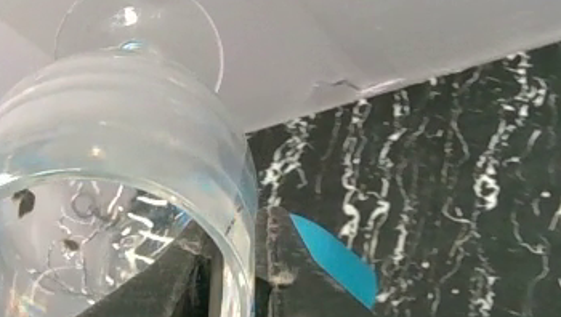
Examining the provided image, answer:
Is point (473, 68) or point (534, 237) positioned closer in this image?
point (534, 237)

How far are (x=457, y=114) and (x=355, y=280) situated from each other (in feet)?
1.238

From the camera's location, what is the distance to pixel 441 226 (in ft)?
2.366

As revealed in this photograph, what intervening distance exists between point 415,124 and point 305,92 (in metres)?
0.189

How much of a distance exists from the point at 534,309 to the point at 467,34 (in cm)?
33.9

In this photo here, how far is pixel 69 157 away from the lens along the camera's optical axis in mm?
125

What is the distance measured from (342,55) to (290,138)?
15.2 centimetres

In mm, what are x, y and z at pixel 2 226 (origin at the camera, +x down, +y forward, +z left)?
(13, 134, 54)

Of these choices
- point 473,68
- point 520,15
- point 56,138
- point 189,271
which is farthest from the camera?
point 473,68

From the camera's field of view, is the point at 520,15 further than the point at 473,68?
No

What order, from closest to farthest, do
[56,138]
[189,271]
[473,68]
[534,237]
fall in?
[189,271] → [56,138] → [534,237] → [473,68]

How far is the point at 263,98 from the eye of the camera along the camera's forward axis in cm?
99.6

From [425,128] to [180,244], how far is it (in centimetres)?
72.4

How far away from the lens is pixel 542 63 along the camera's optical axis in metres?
0.755

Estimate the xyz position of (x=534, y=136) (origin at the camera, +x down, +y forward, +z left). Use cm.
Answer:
(-2.2, 70.8, -25.9)

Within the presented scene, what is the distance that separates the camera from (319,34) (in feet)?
2.844

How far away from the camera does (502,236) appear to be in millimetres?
668

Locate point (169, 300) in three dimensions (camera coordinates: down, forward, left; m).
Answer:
(0.018, 0.091, 0.015)

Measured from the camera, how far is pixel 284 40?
88.9 cm

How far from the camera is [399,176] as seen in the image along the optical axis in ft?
2.617

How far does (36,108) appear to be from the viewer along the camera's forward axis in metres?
0.138

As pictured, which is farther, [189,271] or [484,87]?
[484,87]
